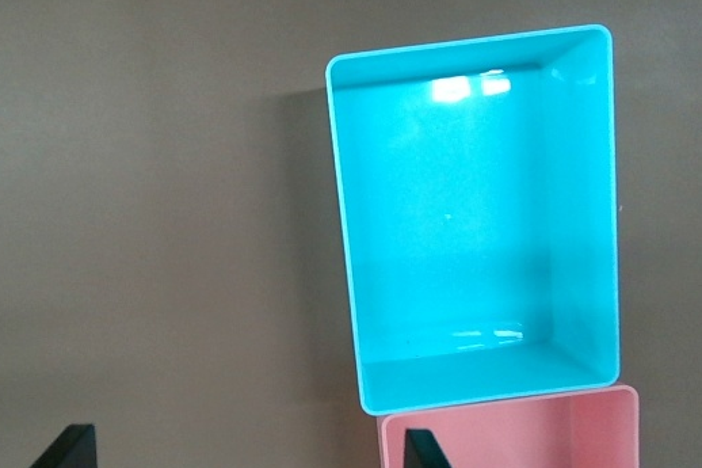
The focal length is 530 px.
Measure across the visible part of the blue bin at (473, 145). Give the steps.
Actual span ≈ 25.1 cm
Edges: (344, 234), (616, 206)
Span in the image = √((616 − 344)² + (234 − 206)²) = 273 px
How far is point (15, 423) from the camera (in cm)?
58.3
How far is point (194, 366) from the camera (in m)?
0.58
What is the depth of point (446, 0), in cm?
52.3
